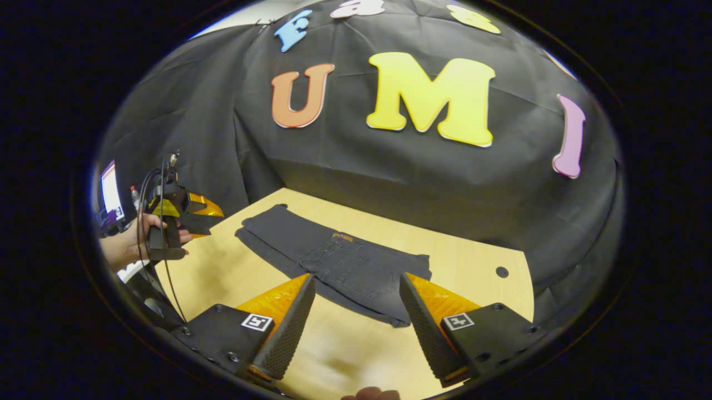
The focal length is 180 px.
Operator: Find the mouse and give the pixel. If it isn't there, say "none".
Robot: none
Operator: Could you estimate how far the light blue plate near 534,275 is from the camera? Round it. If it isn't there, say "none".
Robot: none
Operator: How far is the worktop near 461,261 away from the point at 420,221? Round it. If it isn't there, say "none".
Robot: Around 9 in, point to point.
